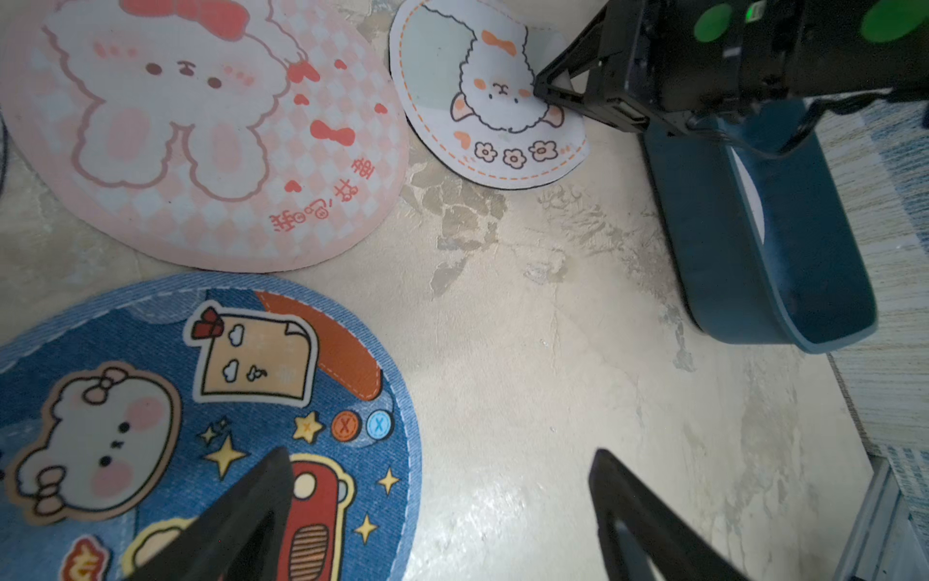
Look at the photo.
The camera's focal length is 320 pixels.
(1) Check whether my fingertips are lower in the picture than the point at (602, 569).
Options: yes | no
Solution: no
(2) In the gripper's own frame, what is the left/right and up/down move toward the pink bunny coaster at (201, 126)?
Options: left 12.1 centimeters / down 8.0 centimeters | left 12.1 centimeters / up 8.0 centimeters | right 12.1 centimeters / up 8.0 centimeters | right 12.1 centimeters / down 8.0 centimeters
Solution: left 12.1 centimeters / up 8.0 centimeters
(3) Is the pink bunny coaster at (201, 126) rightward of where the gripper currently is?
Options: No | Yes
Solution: No
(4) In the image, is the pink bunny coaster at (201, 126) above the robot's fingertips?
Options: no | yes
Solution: yes
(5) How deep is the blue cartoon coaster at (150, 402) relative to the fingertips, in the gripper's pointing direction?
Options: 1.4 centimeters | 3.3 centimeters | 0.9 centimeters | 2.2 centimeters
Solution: 3.3 centimeters
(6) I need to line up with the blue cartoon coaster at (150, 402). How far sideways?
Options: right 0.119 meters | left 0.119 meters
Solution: left 0.119 meters
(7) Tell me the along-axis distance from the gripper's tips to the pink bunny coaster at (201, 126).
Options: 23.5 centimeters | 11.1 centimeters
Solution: 11.1 centimeters
